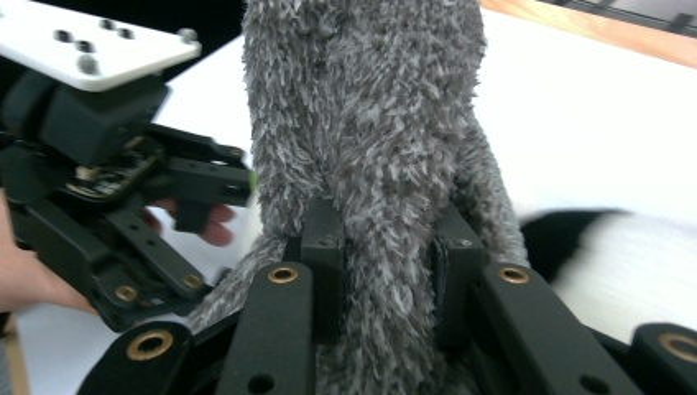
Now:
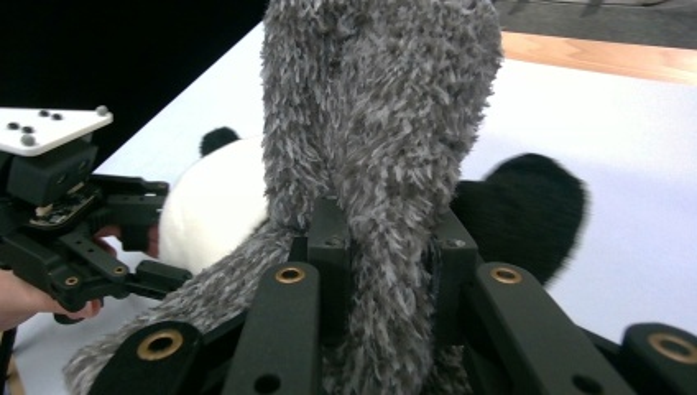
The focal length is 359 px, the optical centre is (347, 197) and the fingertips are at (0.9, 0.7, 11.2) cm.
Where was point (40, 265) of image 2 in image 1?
[80, 260]
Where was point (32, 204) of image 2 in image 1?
[73, 161]
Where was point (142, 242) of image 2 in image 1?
[199, 223]
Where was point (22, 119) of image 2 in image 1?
[76, 27]
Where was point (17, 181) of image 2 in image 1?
[58, 125]
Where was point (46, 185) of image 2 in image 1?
[102, 137]
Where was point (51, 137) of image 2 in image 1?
[120, 66]
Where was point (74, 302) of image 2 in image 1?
[124, 322]
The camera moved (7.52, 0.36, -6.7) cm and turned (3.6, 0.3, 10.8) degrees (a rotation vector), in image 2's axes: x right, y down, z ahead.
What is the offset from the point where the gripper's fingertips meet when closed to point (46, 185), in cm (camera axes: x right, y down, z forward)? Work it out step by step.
Match in image 1: (102, 137)
Lens distortion: small
Without the rotation = (102, 137) rotated by (-3.6, -0.3, -10.8) degrees = (96, 207)
Parallax in x = 96 - 46 = 50 px
Pixels from centre = 96 - 347 = -251 px
Depth = (focal length * move right - pixels from centre * move ahead) / parallax = (359 * 7.52 - (-251) * (-6.7)) / 50 = (2699.68 - 1681.7) / 50 = 1017.98 / 50 = 20.4 cm
Right of the camera: about -17.3 cm
Down from the camera: about -0.7 cm
Offset = (right, down, depth) - fingertips = (-17.3, -0.7, 20.4) - (0.9, 0.7, 11.2) = (-18.2, -1.4, 9.2) cm
If I closed now, would that point be between the fingertips? no
